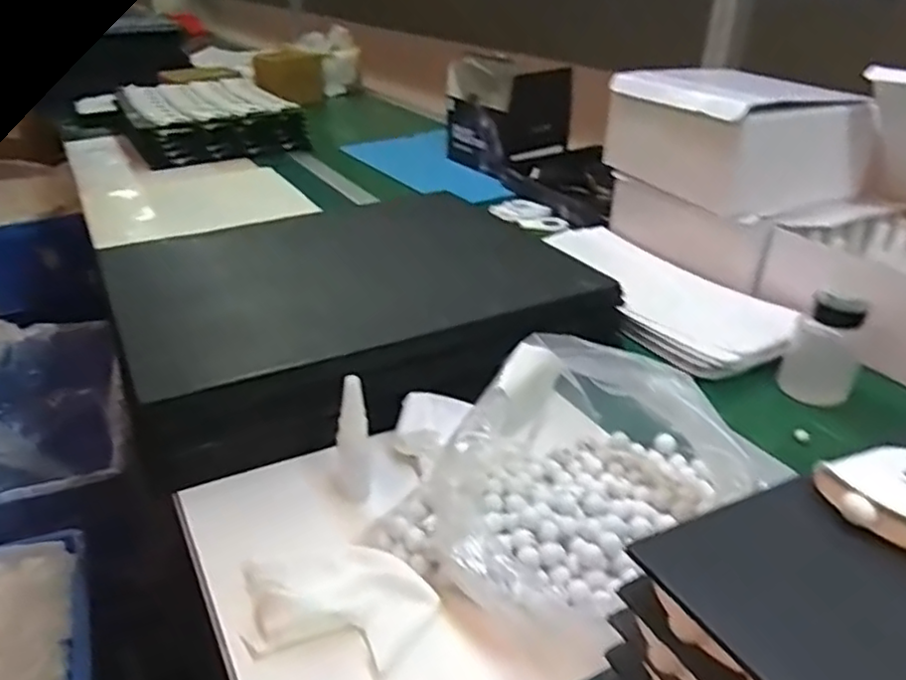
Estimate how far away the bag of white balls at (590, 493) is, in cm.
52.1
